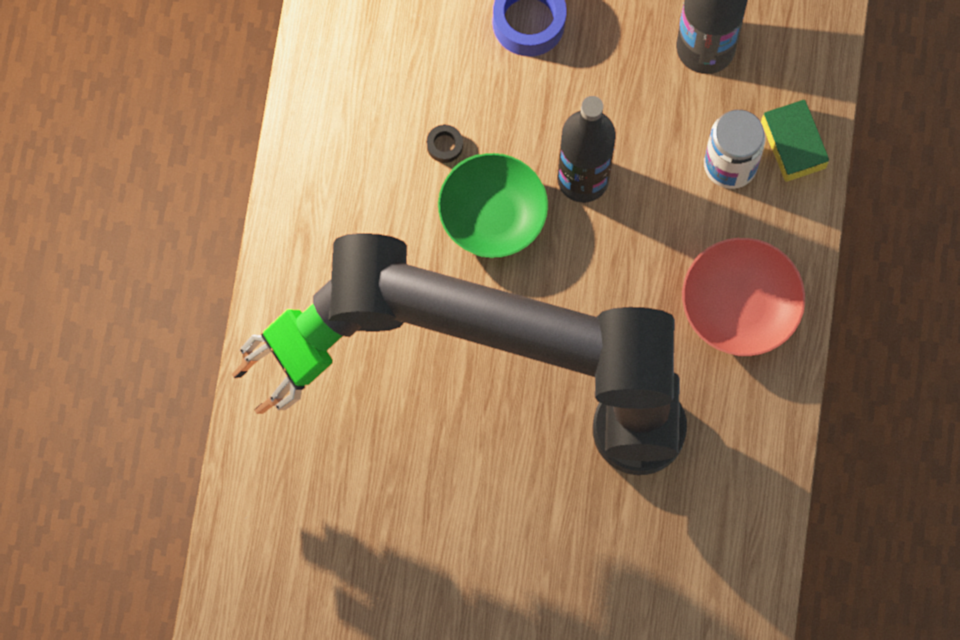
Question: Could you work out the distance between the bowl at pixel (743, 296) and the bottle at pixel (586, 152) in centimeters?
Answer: 34

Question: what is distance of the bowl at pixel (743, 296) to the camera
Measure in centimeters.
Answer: 427

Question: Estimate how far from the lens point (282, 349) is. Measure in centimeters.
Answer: 406

